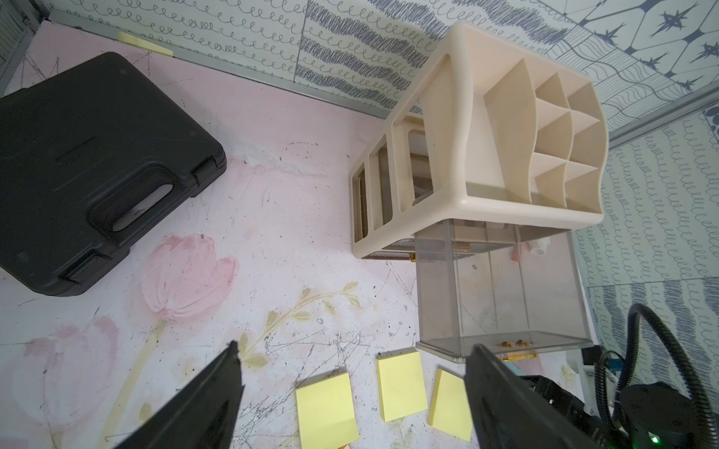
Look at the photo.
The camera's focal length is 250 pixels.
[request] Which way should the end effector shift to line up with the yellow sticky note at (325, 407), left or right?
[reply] left
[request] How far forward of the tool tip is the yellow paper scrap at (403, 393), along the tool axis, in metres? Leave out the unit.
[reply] 0.169
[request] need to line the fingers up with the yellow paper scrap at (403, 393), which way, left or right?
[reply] right
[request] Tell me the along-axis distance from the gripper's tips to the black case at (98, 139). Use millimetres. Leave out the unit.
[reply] 236
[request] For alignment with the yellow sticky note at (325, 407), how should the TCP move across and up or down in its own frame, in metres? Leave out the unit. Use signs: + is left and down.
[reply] [0.039, 0.282]
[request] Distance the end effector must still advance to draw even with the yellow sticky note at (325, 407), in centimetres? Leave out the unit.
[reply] 13.5
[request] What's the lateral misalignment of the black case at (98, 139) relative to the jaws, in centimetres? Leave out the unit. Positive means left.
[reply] 29.6
